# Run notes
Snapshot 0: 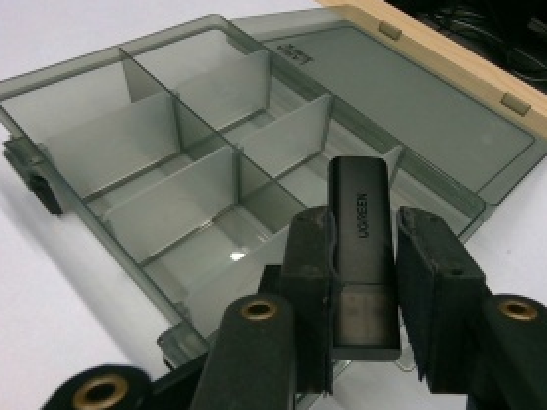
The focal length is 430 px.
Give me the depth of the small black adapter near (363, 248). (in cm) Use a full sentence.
The small black adapter near (363, 248) is at a depth of 9.2 cm.
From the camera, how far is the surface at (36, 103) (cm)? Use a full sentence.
Looking through the camera, the surface at (36, 103) is about 21.8 cm away.
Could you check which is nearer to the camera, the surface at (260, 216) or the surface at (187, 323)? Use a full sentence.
Depth-wise, of the surface at (260, 216) and the surface at (187, 323), the nearer is the surface at (187, 323).
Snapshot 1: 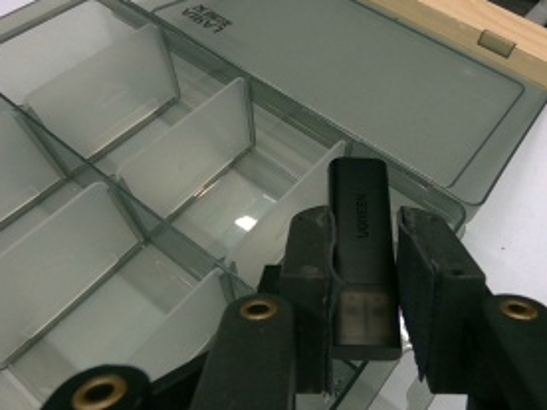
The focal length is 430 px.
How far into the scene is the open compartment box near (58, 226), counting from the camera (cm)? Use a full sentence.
The z-distance from the camera to the open compartment box near (58, 226) is 13.8 cm.
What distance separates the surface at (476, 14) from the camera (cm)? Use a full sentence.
The distance between the lens and the surface at (476, 14) is 29.6 cm.
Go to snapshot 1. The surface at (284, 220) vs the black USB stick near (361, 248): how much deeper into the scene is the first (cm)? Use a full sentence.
Taking the black USB stick near (361, 248) as the reference, the surface at (284, 220) is farther away by 4.9 cm.
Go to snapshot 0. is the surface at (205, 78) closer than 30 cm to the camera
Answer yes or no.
Yes
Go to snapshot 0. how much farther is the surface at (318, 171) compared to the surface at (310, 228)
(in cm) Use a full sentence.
The surface at (318, 171) sits deeper in the scene than the surface at (310, 228), by 15.5 cm.
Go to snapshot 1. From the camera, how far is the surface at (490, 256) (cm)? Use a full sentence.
The surface at (490, 256) has a depth from the camera of 17.0 cm.
